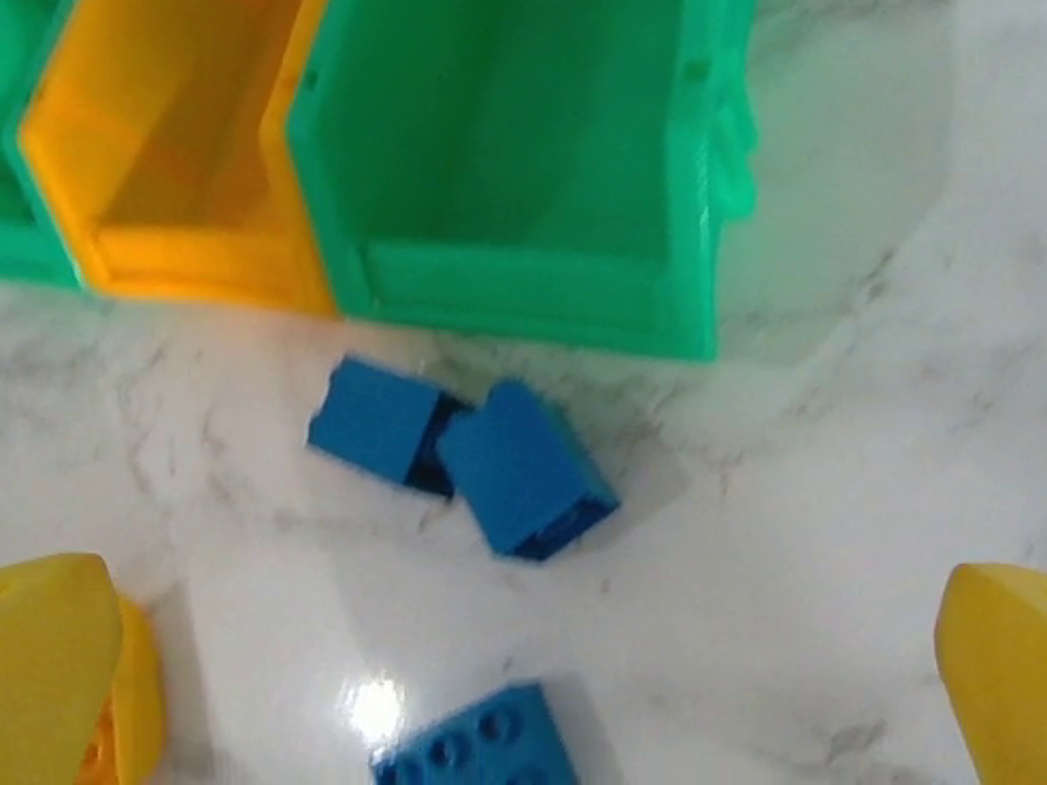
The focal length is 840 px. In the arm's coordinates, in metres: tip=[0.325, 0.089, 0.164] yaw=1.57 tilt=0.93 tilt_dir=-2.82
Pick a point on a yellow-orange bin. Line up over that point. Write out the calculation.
Yellow-orange bin: pixel (152, 137)
Spot straight below the gripper: (758, 641)
Gap right in the picture ≈ -0.211 m
Gap up in the picture ≈ 0.188 m
Picture right, in the arm's axes = (cos(yaw), sin(yaw)) = (cos(1.57), sin(1.57)) = (0.001, 1.000)
Picture up, in the arm's axes = (-sin(yaw), cos(yaw)) = (-1.000, 0.001)
Move = gap right * picture right + gap up * picture up = -0.211 * (0.001, 1.000) + 0.188 * (-1.000, 0.001) = (-0.188, -0.211) m
Target = tip + move = (0.325, 0.089) + (-0.188, -0.211) = (0.137, -0.122) m
Length of the move = sqrt((-0.188)^2 + (-0.211)^2) = 0.283 m
Lined up before the move (within 0.02 m)? 0.283 >= 0.02, so no
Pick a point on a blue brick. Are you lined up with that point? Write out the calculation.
Blue brick: pixel (535, 492)
Spot straight below the gripper: (758, 641)
Gap right in the picture ≈ -0.048 m
Gap up in the picture ≈ 0.036 m
Picture right, in the arm's axes = (cos(yaw), sin(yaw)) = (cos(1.57), sin(1.57)) = (0.001, 1.000)
Picture up, in the arm's axes = (-sin(yaw), cos(yaw)) = (-1.000, 0.001)
Move = gap right * picture right + gap up * picture up = -0.048 * (0.001, 1.000) + 0.036 * (-1.000, 0.001) = (-0.036, -0.048) m
Target = tip + move = (0.325, 0.089) + (-0.036, -0.048) = (0.289, 0.041) m
Length of the move = sqrt((-0.036)^2 + (-0.048)^2) = 0.060 m
Lined up (within 0.02 m)? 0.060 >= 0.02, so no
